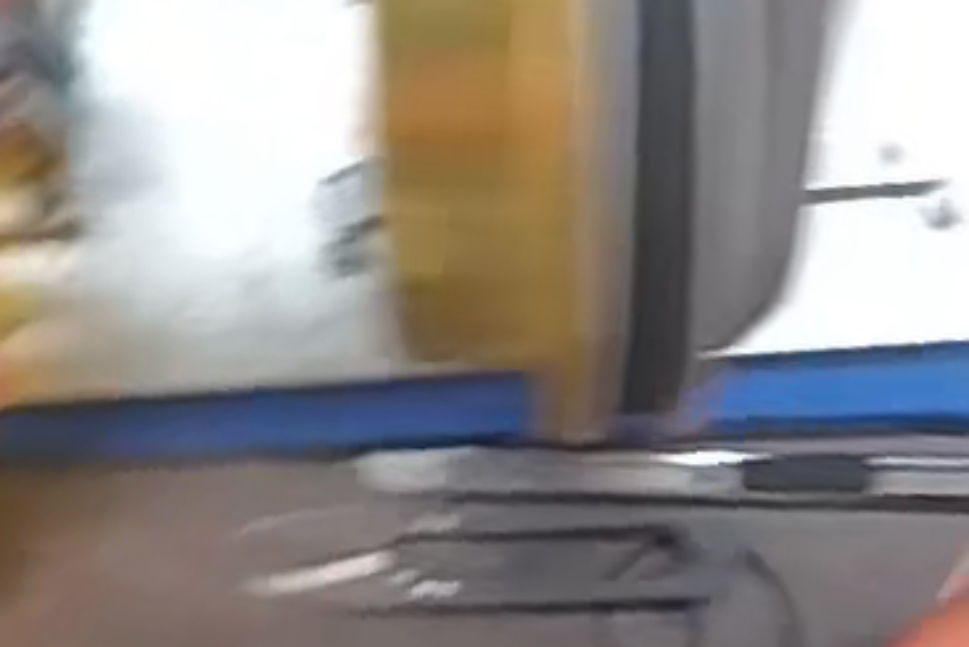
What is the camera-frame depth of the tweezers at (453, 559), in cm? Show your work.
Opposite edges: (242, 556), (725, 568)
True span across the line of sight ≈ 10.4 cm
Span in the image = sqrt((725 - 242)^2 + (568 - 556)^2) = 483 px
Focal length ≈ 1690 px
Depth = focal length * true span / span in the image = 1690 * 10.4 / 483 = 36.4 cm
